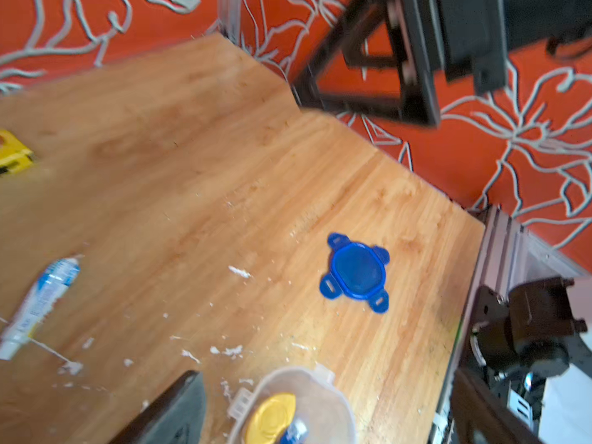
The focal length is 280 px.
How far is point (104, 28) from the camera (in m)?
0.484
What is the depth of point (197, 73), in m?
0.546
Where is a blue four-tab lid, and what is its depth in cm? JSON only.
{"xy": [357, 276], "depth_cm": 40.3}
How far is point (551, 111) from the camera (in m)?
0.473
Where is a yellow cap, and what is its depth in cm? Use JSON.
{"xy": [271, 417], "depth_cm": 18.7}
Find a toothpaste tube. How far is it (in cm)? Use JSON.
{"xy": [55, 281], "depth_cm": 28.3}
